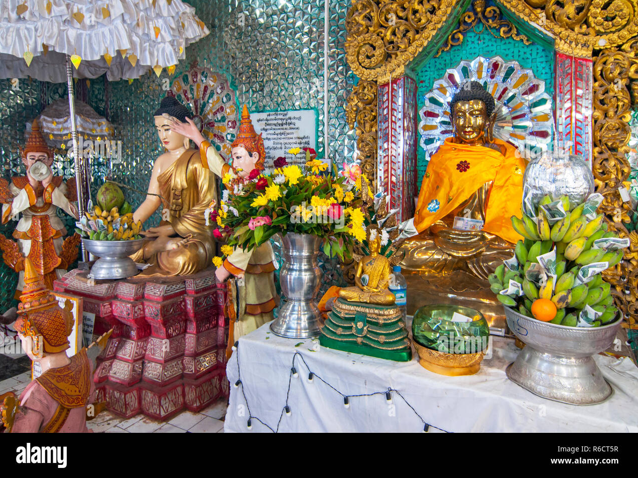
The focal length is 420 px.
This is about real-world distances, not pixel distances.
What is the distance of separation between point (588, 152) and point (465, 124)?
2.69 feet

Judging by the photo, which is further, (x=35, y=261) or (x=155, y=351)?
(x=35, y=261)

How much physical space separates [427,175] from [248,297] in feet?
5.51

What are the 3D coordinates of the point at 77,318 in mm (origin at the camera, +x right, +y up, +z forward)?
(-1716, -563, 2971)

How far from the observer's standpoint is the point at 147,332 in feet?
10.5

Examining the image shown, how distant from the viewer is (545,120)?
3.23m

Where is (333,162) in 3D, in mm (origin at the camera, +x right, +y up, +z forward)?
(131, 686, 3776)

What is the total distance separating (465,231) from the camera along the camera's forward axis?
2969 mm

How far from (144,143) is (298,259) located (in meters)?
3.80

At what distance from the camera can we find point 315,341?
2.11 metres

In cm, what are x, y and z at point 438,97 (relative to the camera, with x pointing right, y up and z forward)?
(101, 119, 354)

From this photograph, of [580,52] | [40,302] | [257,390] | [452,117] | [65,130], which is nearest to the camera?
[40,302]

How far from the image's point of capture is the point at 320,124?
389 centimetres

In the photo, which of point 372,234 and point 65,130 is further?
point 65,130

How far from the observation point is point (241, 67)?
428 centimetres

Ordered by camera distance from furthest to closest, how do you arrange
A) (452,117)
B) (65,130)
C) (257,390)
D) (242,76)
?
(65,130)
(242,76)
(452,117)
(257,390)

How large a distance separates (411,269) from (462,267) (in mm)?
332

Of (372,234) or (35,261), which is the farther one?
(35,261)

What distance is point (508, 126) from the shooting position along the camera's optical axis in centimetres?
337

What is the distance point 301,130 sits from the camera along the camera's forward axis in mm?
3986

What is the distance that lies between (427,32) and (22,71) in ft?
13.8

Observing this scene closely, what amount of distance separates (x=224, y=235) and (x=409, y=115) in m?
1.83
